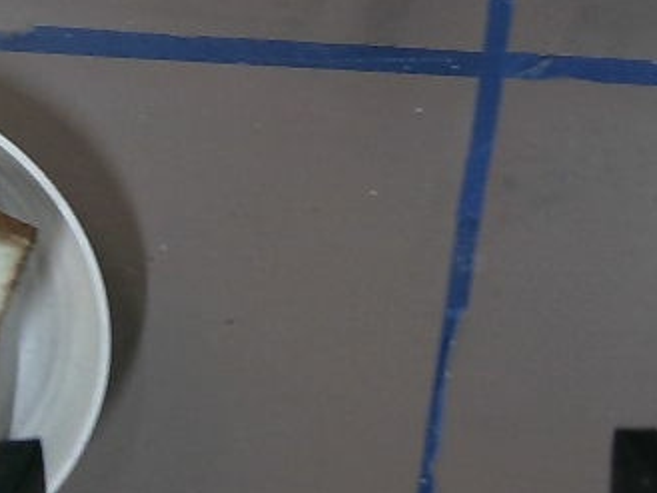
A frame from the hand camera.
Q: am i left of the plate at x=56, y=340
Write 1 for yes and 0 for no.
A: 0
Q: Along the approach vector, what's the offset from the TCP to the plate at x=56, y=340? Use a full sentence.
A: Moving straight along its axis, the tool tip reaches the level of the plate at x=56, y=340 after 18.9 cm.
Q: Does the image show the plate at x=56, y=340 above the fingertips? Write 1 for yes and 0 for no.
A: 1.
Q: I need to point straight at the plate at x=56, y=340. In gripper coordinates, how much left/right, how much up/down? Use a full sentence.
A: The sideways and vertical offset from the gripper's axis to the plate at x=56, y=340 is 8.7 cm to the left and 4.7 cm down.
